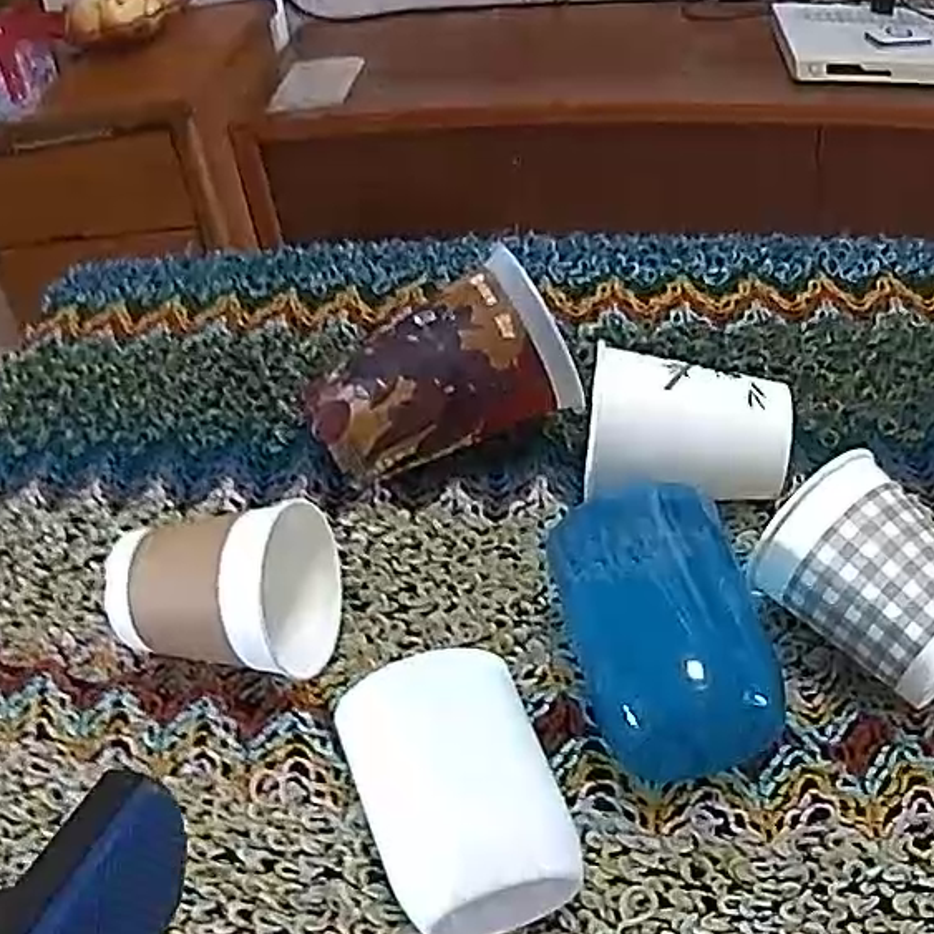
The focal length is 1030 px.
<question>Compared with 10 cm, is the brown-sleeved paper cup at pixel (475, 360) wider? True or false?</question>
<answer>False.</answer>
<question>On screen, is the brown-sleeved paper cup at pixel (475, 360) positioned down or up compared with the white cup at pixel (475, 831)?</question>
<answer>up</answer>
